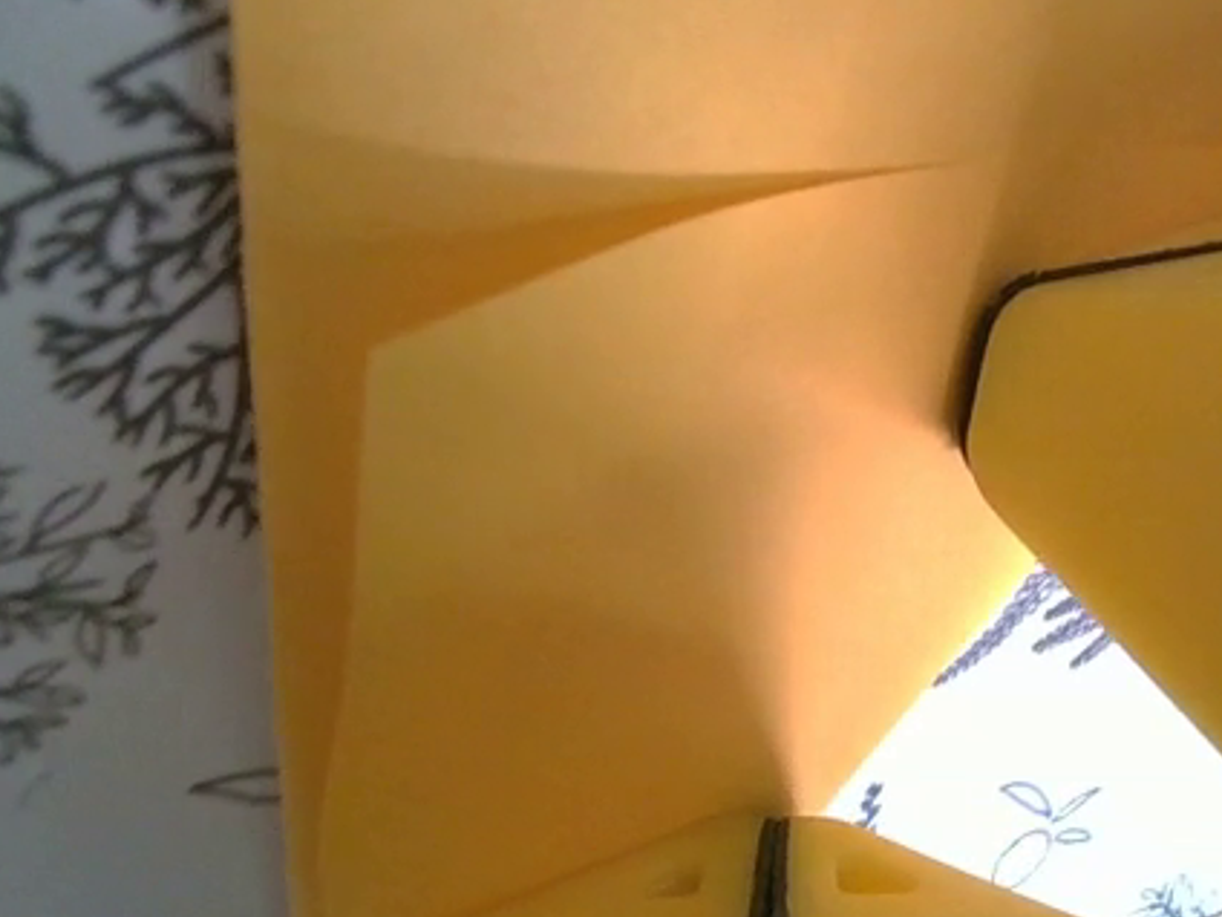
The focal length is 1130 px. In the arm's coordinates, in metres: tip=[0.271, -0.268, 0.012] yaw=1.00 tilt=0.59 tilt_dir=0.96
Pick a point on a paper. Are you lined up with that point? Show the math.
Paper: pixel (678, 200)
Spot straight below the gripper: (761, 865)
Error right in the image ~ -0.006 m
Error up in the image ~ 0.057 m
Image right, in the arm's axes = (cos(yaw), sin(yaw)) = (cos(1.00), sin(1.00)) = (0.540, 0.841)
Image up, in the arm's axes = (-sin(yaw), cos(yaw)) = (-0.841, 0.540)
Move = error right * image right + error up * image up = -0.006 * (0.540, 0.841) + 0.057 * (-0.841, 0.540) = (-0.051, 0.026) m
Goal = tip + move = (0.271, -0.268) + (-0.051, 0.026) = (0.220, -0.242) m
Distance to move = sqrt((-0.051)**2 + 0.026**2) = 0.057 m
Lined up (within 0.02 m)? 0.057 >= 0.02, so no
